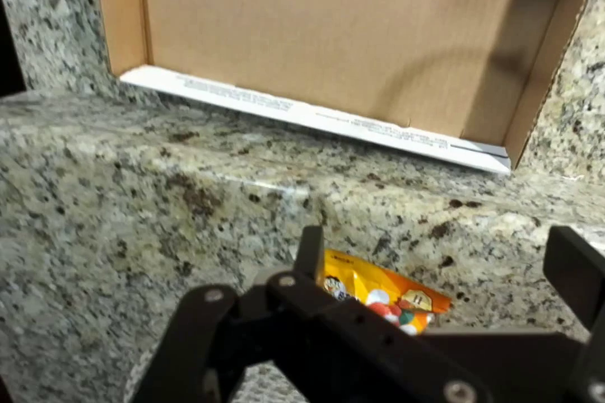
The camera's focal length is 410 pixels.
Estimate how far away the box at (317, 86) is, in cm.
30.8
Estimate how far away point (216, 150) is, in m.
0.287
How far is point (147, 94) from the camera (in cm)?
37.5
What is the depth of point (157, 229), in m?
0.292
